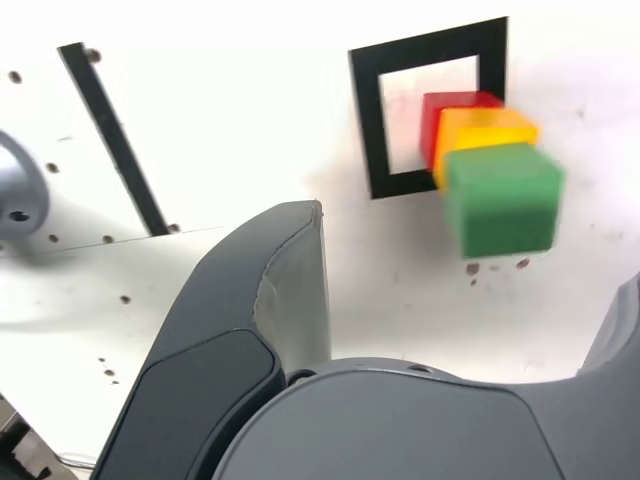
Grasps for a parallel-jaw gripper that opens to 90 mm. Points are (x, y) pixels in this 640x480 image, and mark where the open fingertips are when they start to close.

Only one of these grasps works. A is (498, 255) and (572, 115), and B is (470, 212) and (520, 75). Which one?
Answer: A

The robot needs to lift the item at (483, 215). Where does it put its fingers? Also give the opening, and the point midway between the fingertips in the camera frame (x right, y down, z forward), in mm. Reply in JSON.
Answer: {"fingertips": [[433, 235], [552, 131]], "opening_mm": 71, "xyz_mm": [83, -26, 189]}

